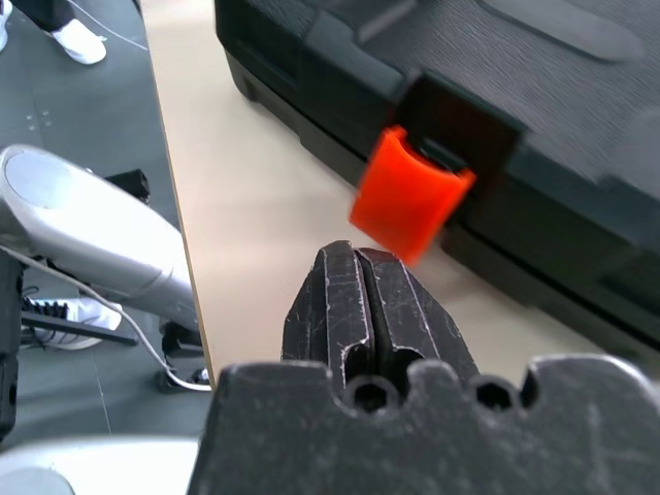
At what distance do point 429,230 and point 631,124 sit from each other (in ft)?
0.215

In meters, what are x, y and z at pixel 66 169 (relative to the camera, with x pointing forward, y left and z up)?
(0.344, 0.220, 0.064)

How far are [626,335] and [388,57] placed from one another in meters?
0.114

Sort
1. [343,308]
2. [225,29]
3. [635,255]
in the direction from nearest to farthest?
[343,308] < [635,255] < [225,29]

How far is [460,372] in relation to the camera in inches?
2.38

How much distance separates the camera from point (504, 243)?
13.1 cm

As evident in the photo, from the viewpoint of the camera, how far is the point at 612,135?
116 mm

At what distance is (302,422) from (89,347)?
1.020 m

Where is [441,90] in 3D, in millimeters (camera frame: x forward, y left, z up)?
(118, -33, 45)

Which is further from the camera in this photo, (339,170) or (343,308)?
(339,170)

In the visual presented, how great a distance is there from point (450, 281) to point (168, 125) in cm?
14.4

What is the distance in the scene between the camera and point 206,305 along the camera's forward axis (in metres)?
0.150

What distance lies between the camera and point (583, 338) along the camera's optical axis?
5.73 inches

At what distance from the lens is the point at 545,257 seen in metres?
0.125

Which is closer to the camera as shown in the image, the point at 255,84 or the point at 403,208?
the point at 403,208

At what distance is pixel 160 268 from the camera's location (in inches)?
15.69

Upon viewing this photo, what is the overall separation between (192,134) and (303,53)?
0.238 feet

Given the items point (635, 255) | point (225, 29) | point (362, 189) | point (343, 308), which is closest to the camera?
point (343, 308)

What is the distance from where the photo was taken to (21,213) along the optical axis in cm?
30.6

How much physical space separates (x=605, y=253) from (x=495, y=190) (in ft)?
0.110

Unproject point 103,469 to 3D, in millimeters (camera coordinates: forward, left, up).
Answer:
(253, 139, -140)

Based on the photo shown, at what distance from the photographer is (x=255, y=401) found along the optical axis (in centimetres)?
5.0

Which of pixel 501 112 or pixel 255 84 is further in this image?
pixel 255 84
